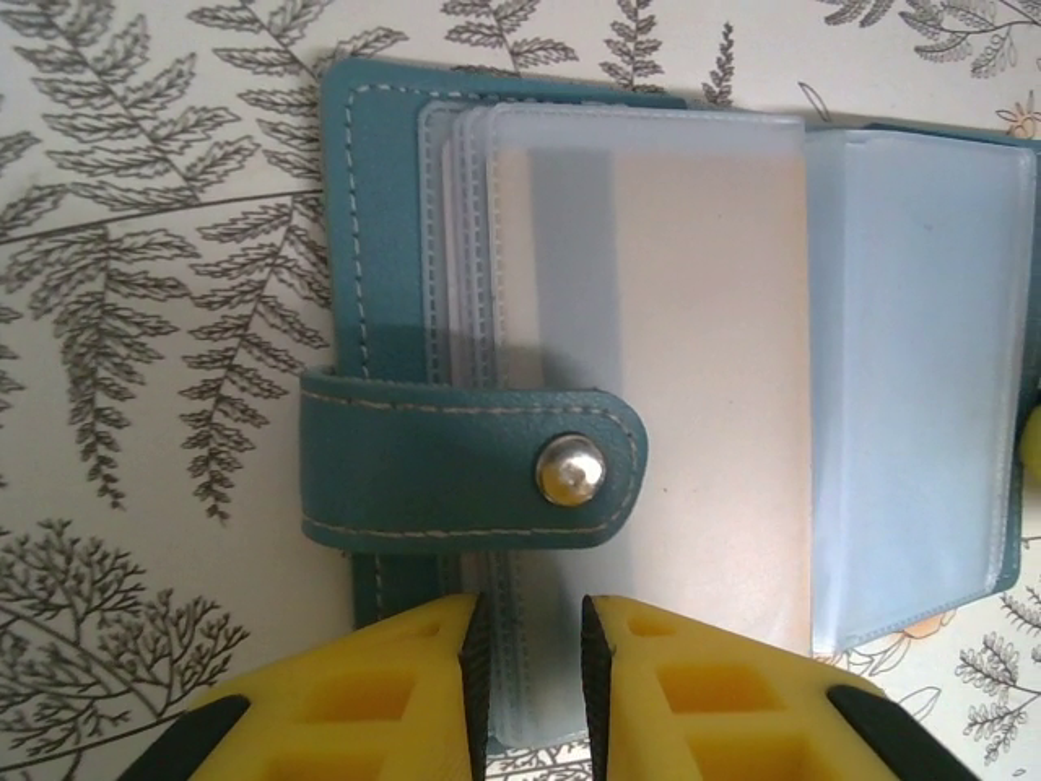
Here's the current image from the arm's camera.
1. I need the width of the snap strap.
2.1 centimetres
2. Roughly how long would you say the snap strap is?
4.4 centimetres
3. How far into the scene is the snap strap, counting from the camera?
7.9 centimetres
